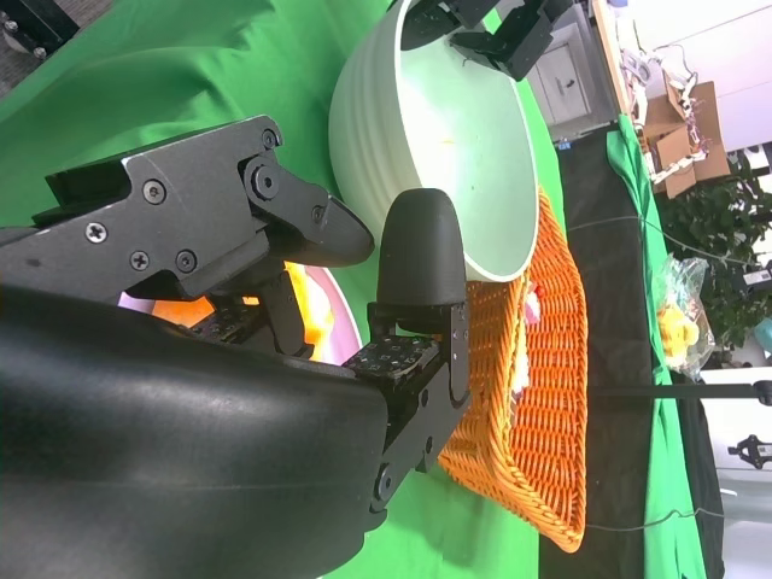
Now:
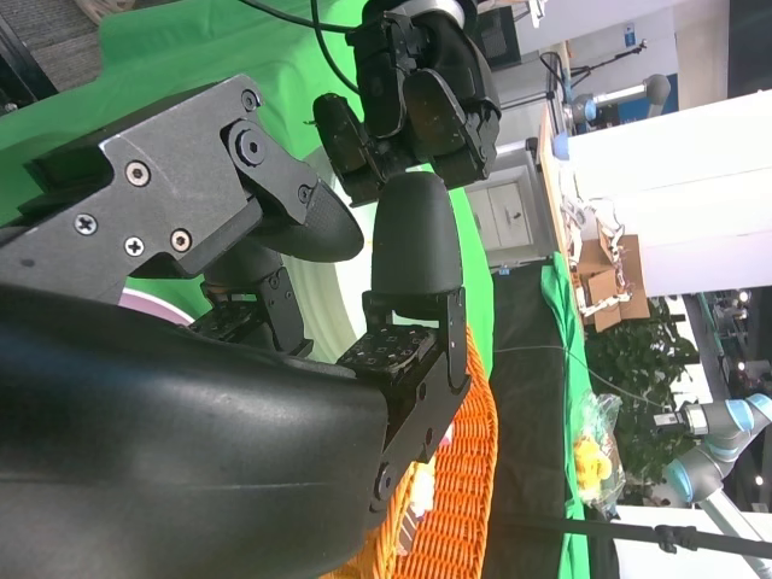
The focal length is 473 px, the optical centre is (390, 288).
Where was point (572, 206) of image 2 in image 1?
[634, 61]
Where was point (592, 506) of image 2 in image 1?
[681, 371]
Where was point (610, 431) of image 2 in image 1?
[697, 295]
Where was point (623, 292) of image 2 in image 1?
[697, 150]
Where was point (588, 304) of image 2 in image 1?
[657, 170]
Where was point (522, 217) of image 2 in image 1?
[577, 84]
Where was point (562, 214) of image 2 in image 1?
[623, 72]
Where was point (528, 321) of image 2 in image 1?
[597, 194]
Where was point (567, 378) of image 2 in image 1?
[645, 247]
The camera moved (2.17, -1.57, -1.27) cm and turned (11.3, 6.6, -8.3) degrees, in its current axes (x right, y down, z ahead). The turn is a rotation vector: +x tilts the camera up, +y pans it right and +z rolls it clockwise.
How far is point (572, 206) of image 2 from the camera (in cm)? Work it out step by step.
Match in image 1: (634, 61)
Lens distortion: small
With the camera's turn undone = (634, 61) rotated by (-11.3, -6.6, 8.3) degrees = (576, 204)
Parallax in x = 576 - 572 = 4 px, too small to triangulate
Estimated depth ≈ 212.6 cm
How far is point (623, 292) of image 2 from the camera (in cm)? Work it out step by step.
Match in image 1: (697, 150)
Lens distortion: small
With the camera's turn undone = (697, 150) rotated by (-11.3, -6.6, 8.3) degrees = (626, 290)
Parallax in x = 626 - 623 = 3 px, too small to triangulate
Estimated depth ≈ 229.0 cm
